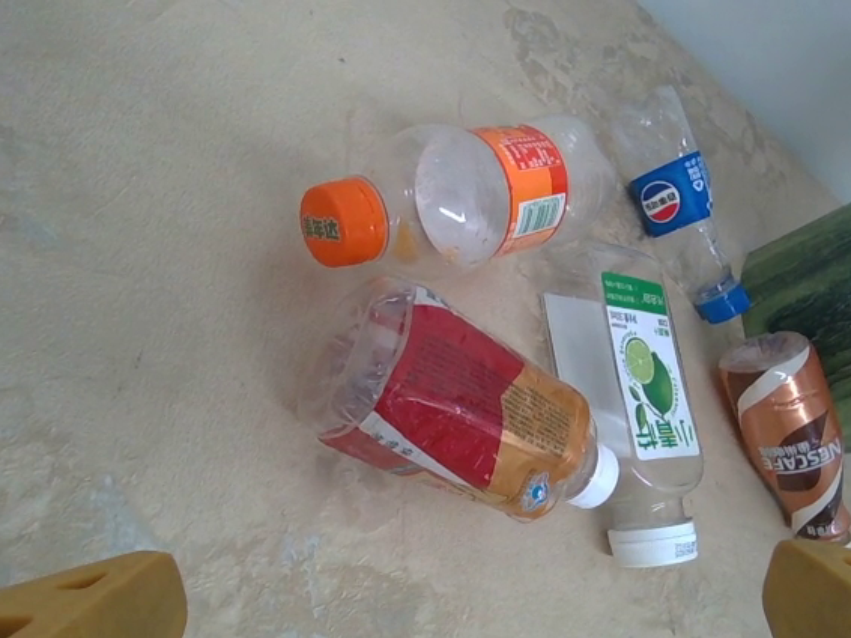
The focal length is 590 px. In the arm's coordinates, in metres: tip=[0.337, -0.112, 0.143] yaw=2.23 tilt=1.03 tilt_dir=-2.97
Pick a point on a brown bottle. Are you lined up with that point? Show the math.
Brown bottle: pixel (785, 429)
Where the gripper would land if it went straight down: (222, 585)
Offset right in the picture ≈ 0.312 m
Offset up in the picture ≈ 0.097 m
Picture right, in the arm's axes = (cos(yaw), sin(yaw)) = (cos(2.23), sin(2.23)) = (-0.612, 0.790)
Picture up, in the arm's axes = (-sin(yaw), cos(yaw)) = (-0.790, -0.612)
Move = offset right * picture right + offset up * picture up = 0.312 * (-0.612, 0.790) + 0.097 * (-0.790, -0.612) = (-0.268, 0.187) m
New position = tip + move = (0.337, -0.112) + (-0.268, 0.187) = (0.069, 0.075) m
Distance to move = sqrt((-0.268)^2 + 0.187^2) = 0.327 m
Lined up (within 0.02 m)? 0.327 >= 0.02, so no
